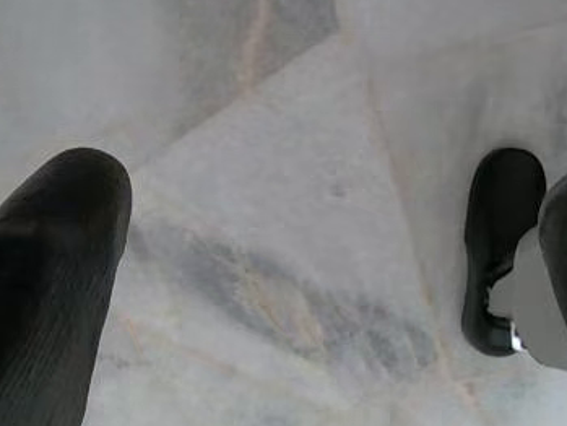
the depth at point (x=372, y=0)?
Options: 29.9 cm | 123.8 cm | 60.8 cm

60.8 cm

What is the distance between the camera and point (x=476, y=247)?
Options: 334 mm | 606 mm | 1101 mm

606 mm

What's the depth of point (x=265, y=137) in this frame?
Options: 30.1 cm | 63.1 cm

63.1 cm

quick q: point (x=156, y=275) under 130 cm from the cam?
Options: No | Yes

Yes

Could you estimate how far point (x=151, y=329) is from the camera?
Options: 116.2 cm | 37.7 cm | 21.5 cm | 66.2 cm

66.2 cm

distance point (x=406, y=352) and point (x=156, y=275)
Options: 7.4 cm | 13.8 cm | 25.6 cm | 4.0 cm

25.6 cm

